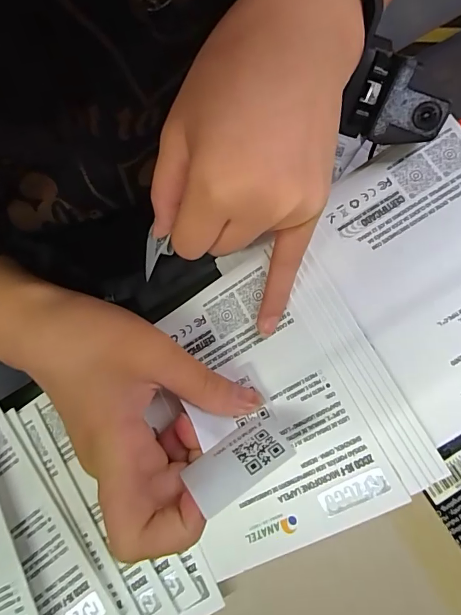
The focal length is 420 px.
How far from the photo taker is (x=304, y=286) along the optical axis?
18.7cm

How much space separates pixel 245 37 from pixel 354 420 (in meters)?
0.150

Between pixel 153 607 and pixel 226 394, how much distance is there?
0.336 ft

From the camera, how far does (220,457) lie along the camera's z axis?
0.527ft

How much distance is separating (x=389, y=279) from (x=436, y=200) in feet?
0.140

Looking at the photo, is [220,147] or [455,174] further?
[455,174]

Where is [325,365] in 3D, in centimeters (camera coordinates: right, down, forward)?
(4.1, 2.5, 17.9)

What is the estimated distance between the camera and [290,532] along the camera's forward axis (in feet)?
0.589

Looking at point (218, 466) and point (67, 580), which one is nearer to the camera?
point (218, 466)

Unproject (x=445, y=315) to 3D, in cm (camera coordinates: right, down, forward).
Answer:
(9.4, 0.3, 18.1)

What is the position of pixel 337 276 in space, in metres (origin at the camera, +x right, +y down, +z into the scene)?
(0.049, -0.014, 0.190)

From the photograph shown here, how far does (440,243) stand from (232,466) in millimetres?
132

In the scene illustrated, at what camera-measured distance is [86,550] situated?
0.625ft

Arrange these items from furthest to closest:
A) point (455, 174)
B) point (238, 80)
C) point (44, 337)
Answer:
point (455, 174) > point (44, 337) > point (238, 80)

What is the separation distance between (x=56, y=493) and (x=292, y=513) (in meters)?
0.111

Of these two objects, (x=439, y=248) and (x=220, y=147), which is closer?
(x=220, y=147)

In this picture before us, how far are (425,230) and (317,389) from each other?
0.286ft

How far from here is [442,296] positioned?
183 millimetres

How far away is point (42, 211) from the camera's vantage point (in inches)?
10.47

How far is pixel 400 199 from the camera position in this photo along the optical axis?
0.634ft

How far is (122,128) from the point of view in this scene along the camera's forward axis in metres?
0.207

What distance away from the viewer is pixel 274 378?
187 millimetres

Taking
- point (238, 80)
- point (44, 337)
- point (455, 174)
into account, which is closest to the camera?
point (238, 80)
